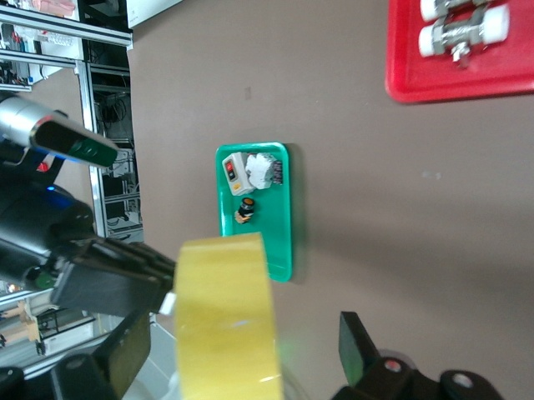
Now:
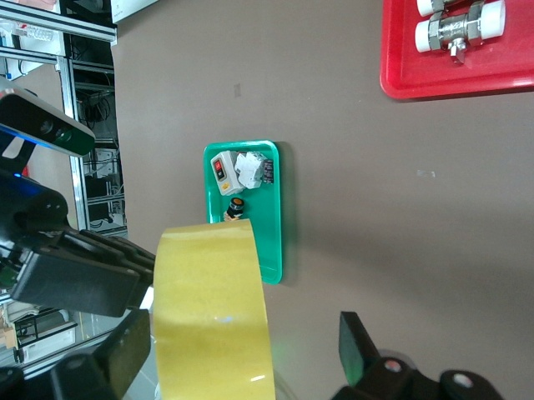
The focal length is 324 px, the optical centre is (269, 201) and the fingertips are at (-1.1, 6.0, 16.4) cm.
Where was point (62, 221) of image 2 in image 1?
[89, 229]
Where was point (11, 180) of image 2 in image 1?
[45, 193]
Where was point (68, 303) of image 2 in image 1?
[98, 307]
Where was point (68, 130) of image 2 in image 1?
[94, 146]
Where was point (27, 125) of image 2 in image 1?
[60, 145]
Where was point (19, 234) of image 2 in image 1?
[55, 244]
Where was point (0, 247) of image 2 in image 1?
[38, 255]
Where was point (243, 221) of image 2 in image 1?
[254, 234]
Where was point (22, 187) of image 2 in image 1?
[55, 200]
